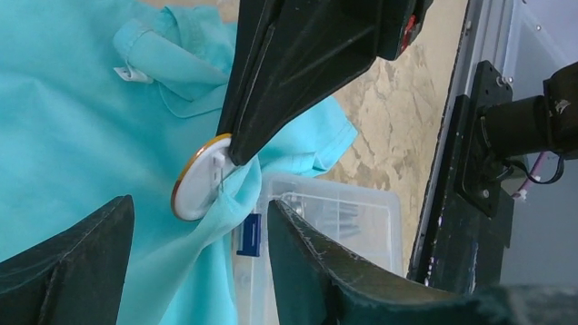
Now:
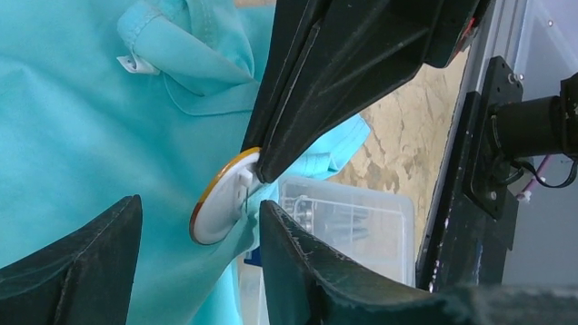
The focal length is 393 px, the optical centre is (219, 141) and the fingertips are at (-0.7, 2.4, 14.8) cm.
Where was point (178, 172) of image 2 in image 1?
[169, 166]
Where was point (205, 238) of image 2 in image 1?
[187, 214]
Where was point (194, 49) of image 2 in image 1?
[181, 58]
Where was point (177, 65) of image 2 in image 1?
[166, 73]
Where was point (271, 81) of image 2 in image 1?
[237, 75]
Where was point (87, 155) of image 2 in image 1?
[90, 155]
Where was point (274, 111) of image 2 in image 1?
[240, 101]
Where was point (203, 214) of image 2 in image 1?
[182, 192]
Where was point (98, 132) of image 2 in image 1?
[99, 134]
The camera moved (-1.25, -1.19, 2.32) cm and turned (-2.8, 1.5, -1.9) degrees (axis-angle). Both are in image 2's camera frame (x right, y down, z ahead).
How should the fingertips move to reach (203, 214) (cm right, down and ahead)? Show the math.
Match in image 1: (182, 192)
Lens distortion: small
Corrected for the turn = (182, 192) rotated by (2.8, -1.5, 1.9) degrees = (170, 171)
Disparity in y = 171 - 214 = -43 px
Pixels from centre = 171 - 141 = 30 px
Depth = (focal length × move down - pixels from centre × move ahead) / disparity = (393 × (-1.19) - 30 × 2.32) / (-43) = (-467.67 - 69.6) / (-43) = -537.27 / (-43) = 12.5 cm
Right of the camera = (x - centre x) × depth / focal length = (203 - 219) × 12.5 / 393 = -0.5 cm
Down from the camera = (y - centre y) × depth / focal length = (214 - 141) × 12.5 / 393 = 2.3 cm
From the fingertips = (right, down, depth) - fingertips = (-0.5, 2.3, 12.5) - (-0.7, 2.4, 14.8) = (0.2, -0.1, -2.3) cm
Between the fingers? no
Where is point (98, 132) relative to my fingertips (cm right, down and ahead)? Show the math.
Match in image 1: (99, 134)
Lens distortion: small, but there's too little parallax to triangulate reliably
Depth ≈ 20.7 cm
Right of the camera = (x - centre x) × depth / focal length = (98 - 219) × 20.7 / 393 = -6.4 cm
Down from the camera = (y - centre y) × depth / focal length = (132 - 141) × 20.7 / 393 = -0.5 cm
From the fingertips = (right, down, depth) - fingertips = (-6.4, -0.5, 20.7) - (-0.7, 2.4, 14.8) = (-5.7, -2.9, 5.9) cm
Between the fingers? no
